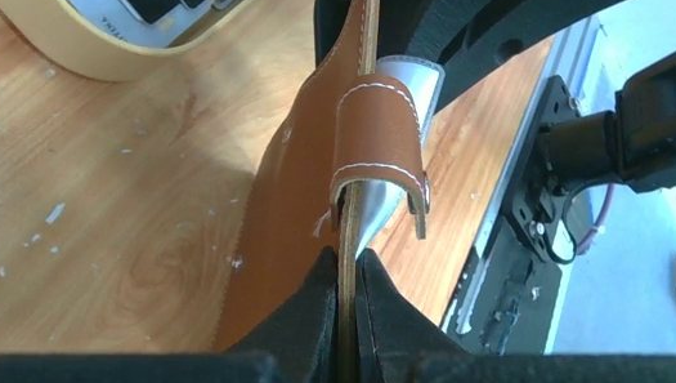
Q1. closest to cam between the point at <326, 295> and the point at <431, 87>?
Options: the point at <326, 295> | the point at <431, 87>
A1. the point at <326, 295>

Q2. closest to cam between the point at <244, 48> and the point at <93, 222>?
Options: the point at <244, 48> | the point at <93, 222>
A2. the point at <93, 222>

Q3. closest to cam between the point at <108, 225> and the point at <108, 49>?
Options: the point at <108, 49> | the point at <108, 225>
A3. the point at <108, 49>

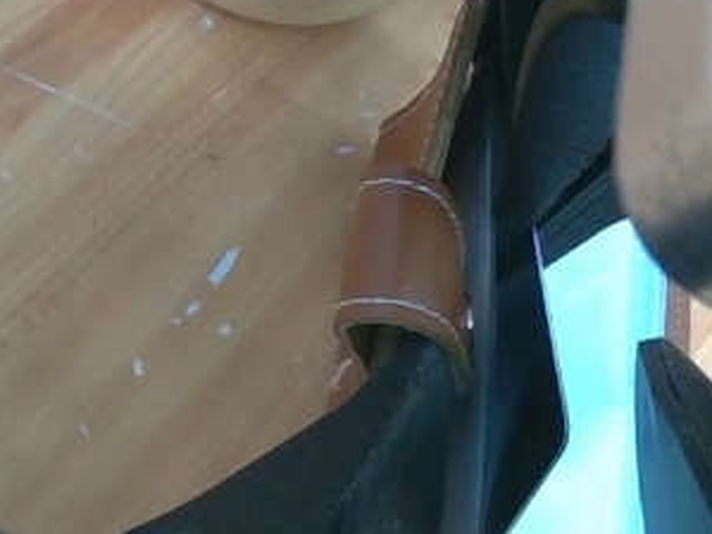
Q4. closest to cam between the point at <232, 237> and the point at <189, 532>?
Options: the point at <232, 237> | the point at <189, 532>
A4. the point at <189, 532>

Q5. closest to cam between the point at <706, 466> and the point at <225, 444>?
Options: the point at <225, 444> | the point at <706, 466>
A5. the point at <706, 466>

